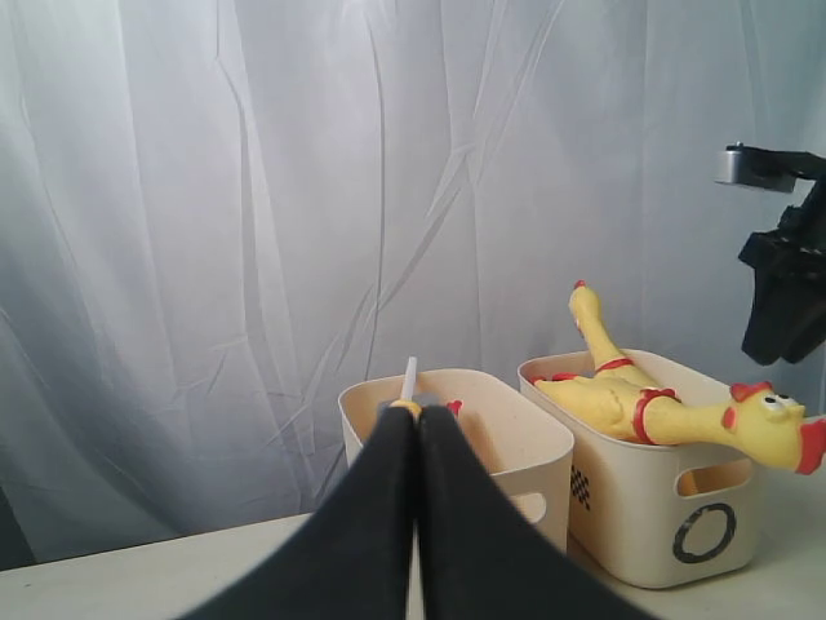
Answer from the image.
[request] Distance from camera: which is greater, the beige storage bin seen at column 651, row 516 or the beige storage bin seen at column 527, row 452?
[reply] Farther: the beige storage bin seen at column 527, row 452
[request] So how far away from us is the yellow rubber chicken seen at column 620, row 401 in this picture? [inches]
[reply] That's 22.3 inches.
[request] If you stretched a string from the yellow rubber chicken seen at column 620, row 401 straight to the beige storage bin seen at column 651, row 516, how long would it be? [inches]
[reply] I get 3.8 inches.
